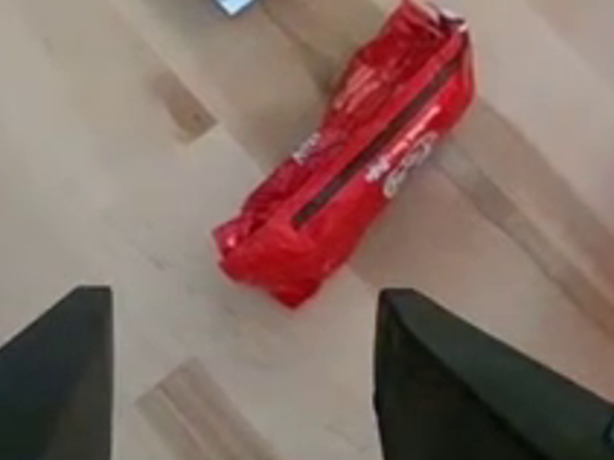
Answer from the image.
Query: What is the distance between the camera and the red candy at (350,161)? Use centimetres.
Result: 22.5
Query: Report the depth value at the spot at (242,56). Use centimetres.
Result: 25.6
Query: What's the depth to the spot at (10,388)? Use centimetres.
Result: 7.6
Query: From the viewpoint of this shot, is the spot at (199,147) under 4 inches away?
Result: No
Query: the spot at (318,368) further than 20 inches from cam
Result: No
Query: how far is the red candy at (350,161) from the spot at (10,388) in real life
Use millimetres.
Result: 155
